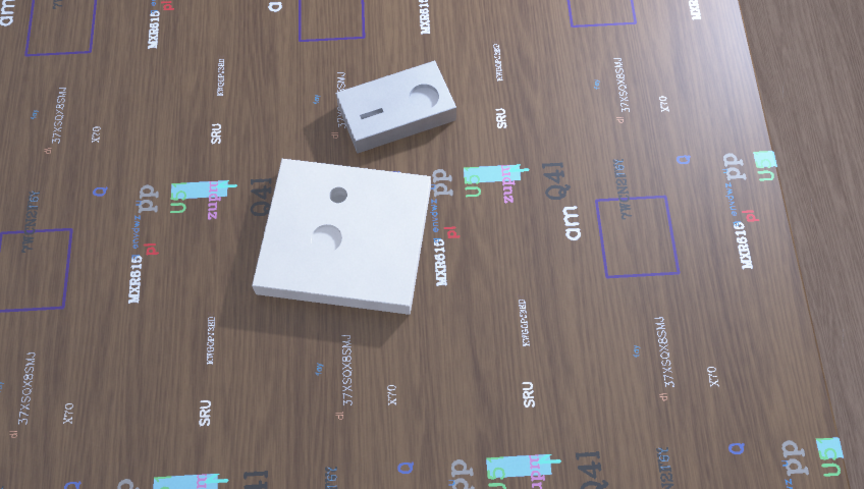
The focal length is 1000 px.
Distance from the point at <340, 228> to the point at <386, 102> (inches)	4.1
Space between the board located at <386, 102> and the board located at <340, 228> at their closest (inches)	0.8
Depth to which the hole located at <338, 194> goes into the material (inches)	0.5
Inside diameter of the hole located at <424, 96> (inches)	0.9
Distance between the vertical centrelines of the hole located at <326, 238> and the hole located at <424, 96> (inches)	5.1
